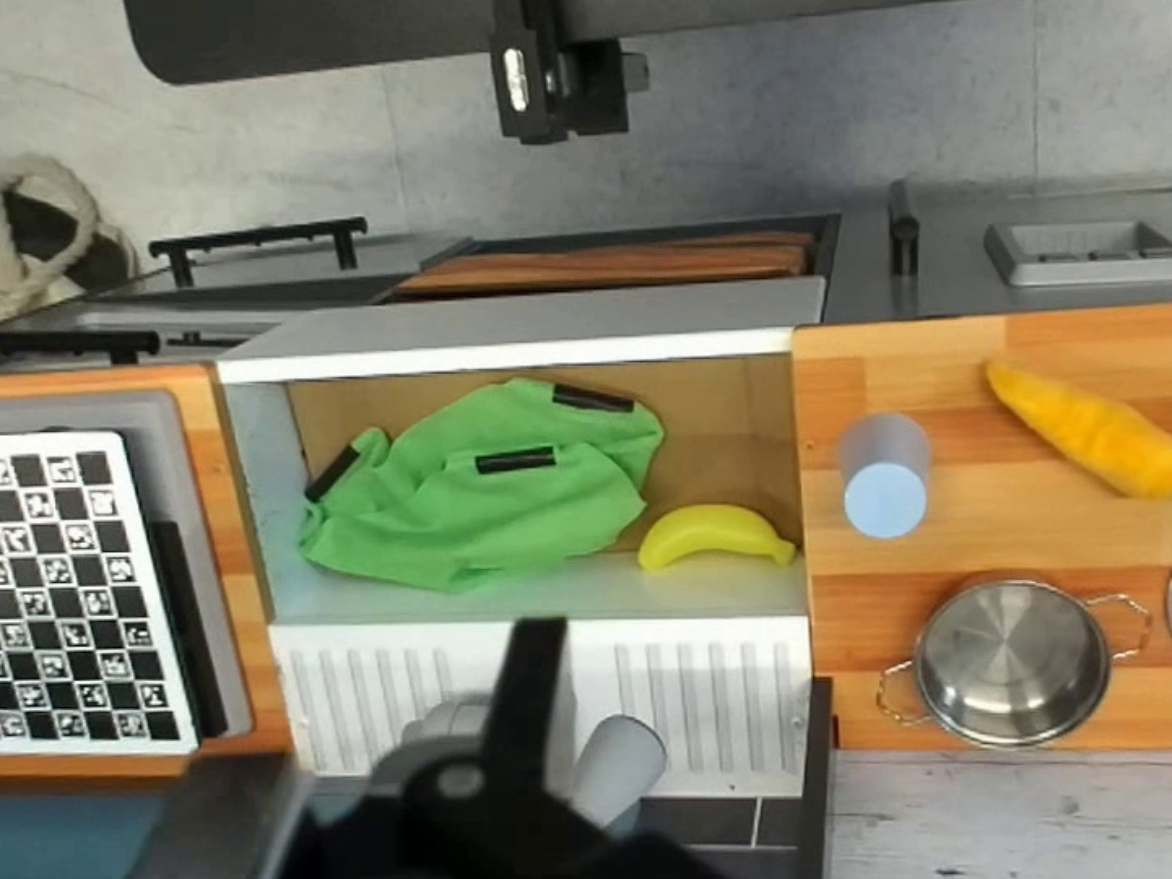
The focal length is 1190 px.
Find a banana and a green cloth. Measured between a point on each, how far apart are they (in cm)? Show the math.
Banana: pixel (716, 535), depth ≈ 74.7 cm
Green cloth: pixel (485, 493), depth ≈ 74.7 cm
Difference in the image plane ≈ 14.7 cm
Depth difference = 74.7 - 74.7 = 0.0 cm
Total distance = √(difference in the image plane² + depth difference²) = √(14.7² + 0.0²) = 14.7 cm
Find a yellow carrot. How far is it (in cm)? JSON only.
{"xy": [1098, 426], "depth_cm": 56.2}
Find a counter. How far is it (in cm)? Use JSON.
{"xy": [1055, 535], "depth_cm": 62.4}
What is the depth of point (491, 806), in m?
0.11
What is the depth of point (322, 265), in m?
1.08
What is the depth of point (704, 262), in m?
0.90
